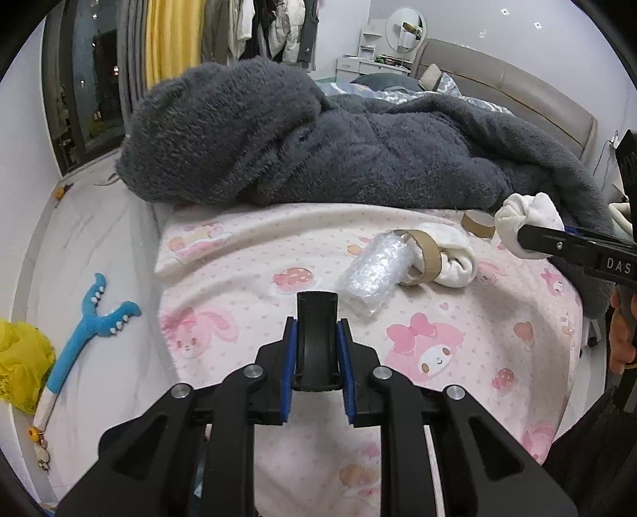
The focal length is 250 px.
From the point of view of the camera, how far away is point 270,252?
7.81 inches

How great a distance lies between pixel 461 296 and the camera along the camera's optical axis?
187 millimetres

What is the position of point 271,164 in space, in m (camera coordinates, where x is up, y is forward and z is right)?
(0.089, 0.204, -0.040)

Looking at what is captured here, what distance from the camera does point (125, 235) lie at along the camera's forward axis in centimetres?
79.5

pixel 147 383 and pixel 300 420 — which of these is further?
pixel 147 383

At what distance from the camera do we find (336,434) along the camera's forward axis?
0.372ft

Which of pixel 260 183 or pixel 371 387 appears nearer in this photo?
pixel 371 387

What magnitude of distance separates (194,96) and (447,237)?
244 mm

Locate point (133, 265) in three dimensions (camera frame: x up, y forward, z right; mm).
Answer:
(-4, 704, -661)

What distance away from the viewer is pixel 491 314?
0.174 meters

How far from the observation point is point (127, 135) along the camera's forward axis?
0.156 m

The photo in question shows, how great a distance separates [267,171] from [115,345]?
701 millimetres

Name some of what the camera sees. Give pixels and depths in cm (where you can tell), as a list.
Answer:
- bubble-wrap wad (374, 274): 16.1 cm
- thick grey fleece blanket (318, 139): 22.7 cm
- blue plush toy (92, 330)
- pink bedsheet (247, 286): 17.8 cm
- yellow plastic bag (20, 365)
- black curved strip (317, 310): 11.5 cm

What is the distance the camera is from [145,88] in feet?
3.243

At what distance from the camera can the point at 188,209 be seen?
232 mm

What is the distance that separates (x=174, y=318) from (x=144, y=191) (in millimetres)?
137

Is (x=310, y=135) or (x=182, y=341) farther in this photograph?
(x=310, y=135)

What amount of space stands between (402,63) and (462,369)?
2.392m
